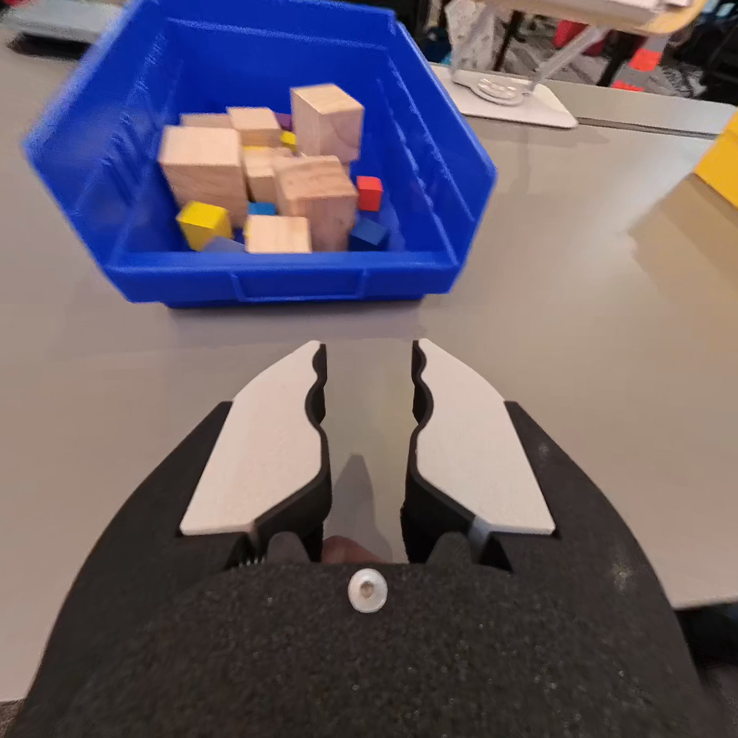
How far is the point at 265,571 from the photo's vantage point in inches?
2.03

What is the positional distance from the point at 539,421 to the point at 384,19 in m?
0.386

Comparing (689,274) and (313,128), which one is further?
(689,274)

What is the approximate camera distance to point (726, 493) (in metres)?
0.195

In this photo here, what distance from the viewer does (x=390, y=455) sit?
0.187 meters

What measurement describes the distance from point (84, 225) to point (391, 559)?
218 millimetres

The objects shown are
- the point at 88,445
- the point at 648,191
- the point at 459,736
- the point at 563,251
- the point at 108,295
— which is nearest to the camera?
the point at 459,736

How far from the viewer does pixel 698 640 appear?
7.03 inches

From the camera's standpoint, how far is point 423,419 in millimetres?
100

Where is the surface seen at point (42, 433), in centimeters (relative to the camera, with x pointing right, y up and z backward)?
(-17.3, -3.5, -17.3)

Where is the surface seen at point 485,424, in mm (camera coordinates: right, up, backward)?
(31, -15, -85)

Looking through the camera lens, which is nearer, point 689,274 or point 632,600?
point 632,600

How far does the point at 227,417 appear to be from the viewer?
0.088m

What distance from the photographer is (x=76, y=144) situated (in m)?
0.154

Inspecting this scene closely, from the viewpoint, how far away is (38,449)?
16.9 centimetres

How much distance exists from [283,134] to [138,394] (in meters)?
0.263

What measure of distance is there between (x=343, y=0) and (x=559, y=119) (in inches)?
53.21

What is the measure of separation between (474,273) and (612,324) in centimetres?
11.9

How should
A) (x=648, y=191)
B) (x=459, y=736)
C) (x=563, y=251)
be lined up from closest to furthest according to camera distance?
(x=459, y=736) < (x=563, y=251) < (x=648, y=191)

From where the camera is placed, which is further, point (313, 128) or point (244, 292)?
point (313, 128)

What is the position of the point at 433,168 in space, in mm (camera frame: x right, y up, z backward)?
(46, 140, -224)

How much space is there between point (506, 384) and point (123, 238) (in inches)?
9.82

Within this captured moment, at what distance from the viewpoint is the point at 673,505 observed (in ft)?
0.617
